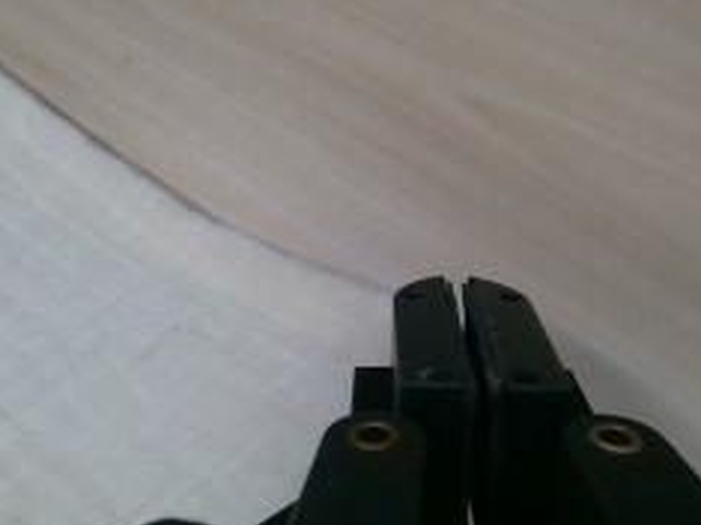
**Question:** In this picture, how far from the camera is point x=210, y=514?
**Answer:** 11.8cm

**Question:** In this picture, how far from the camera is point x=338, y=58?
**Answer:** 17.3cm

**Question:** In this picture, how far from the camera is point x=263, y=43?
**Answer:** 17.7cm

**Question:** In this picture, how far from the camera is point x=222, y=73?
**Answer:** 17.3cm

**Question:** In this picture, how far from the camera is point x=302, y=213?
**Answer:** 15.0cm

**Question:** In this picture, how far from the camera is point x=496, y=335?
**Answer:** 8.5cm

